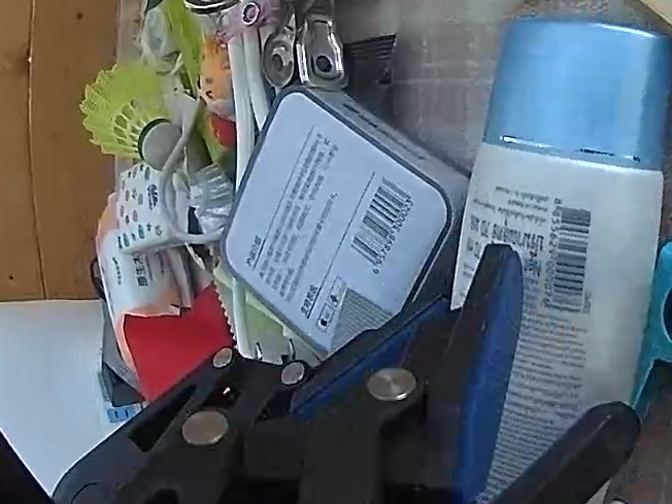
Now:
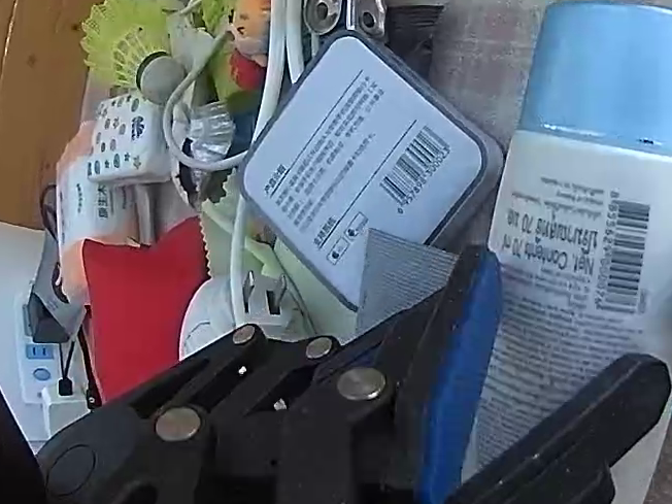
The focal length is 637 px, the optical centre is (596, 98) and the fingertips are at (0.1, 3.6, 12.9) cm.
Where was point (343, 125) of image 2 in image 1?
[306, 187]
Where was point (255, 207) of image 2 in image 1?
[242, 281]
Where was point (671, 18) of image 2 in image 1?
[608, 33]
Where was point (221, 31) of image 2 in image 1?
[198, 94]
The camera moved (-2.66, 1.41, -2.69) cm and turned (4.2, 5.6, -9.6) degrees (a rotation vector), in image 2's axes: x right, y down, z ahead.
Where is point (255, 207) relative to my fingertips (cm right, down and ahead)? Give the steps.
Match in image 1: (242, 281)
Lens distortion: too large to triangulate
Estimated depth ~ 18.5 cm
Right of the camera ~ -11.2 cm
Down from the camera ~ 3.6 cm
Offset = (right, down, depth) - fingertips = (-11.2, 3.6, 18.5) - (0.1, 3.6, 12.9) = (-11.3, 0.0, 5.6) cm
Would the fingertips close on that exact spot? no
